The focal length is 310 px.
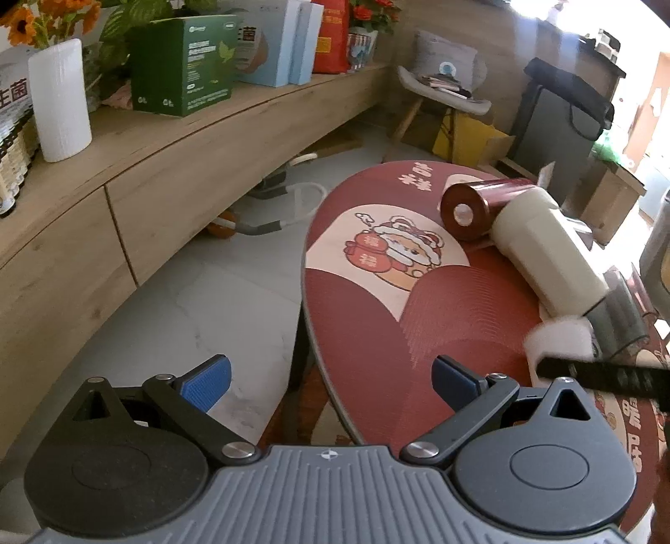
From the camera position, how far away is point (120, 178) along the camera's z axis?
349 mm

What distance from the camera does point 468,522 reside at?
0.037m

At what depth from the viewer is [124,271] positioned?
43.7 centimetres

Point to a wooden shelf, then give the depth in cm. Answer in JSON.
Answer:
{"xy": [168, 167], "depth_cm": 43.1}

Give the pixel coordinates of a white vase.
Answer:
[60,100]

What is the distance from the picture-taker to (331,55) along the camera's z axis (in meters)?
0.778

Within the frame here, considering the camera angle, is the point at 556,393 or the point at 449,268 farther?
the point at 449,268

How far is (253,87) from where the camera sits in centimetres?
61.1

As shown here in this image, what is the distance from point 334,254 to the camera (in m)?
0.269

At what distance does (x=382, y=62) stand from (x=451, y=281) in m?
1.557

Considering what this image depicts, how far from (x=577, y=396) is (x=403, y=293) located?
184mm

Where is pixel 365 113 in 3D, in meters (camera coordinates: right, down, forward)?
(0.208, -0.988, 1.612)

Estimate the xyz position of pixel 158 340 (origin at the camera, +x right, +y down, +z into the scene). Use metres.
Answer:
(-0.405, 0.133, 0.651)

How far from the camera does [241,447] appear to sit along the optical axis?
6.0 centimetres

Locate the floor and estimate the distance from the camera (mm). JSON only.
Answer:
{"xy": [188, 301], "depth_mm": 733}

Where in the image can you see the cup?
[558, 343]

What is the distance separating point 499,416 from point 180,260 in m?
0.879

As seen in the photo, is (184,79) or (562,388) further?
(184,79)

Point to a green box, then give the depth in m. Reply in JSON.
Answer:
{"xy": [181, 65], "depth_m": 0.372}

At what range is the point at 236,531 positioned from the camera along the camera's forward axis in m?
0.037

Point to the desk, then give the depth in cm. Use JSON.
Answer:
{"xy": [377, 334], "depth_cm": 21.9}

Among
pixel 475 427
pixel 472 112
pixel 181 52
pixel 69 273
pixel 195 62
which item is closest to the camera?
pixel 475 427

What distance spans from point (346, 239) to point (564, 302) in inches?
8.54
